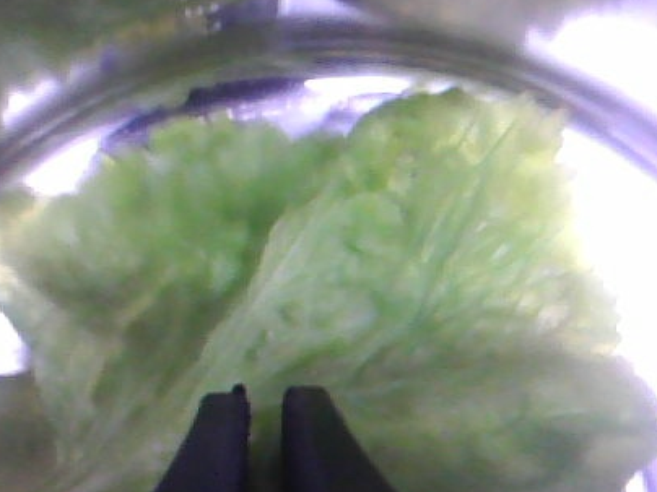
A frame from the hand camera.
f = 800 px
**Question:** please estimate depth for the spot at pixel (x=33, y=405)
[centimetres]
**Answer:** 13.9 centimetres

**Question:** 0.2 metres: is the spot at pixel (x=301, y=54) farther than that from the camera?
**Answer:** No

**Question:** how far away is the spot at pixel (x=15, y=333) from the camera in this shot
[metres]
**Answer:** 0.141 metres

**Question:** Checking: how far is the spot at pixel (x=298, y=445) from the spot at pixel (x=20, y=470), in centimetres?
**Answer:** 5.9 centimetres

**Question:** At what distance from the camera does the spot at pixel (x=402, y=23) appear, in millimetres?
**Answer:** 166 millimetres

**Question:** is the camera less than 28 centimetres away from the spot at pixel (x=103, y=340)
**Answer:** Yes

